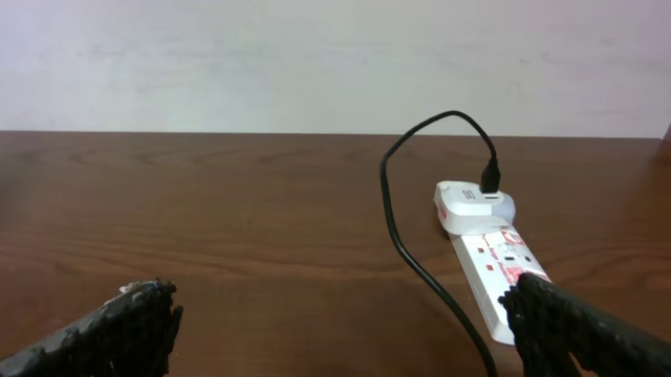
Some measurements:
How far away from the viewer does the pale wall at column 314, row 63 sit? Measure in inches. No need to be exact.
~22 in

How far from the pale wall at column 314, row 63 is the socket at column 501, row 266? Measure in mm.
~418 mm

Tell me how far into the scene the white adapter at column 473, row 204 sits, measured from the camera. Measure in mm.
~331 mm

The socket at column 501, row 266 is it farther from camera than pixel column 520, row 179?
No

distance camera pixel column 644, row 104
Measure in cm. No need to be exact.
~57 cm

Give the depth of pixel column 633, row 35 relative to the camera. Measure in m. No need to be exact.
~0.52 m

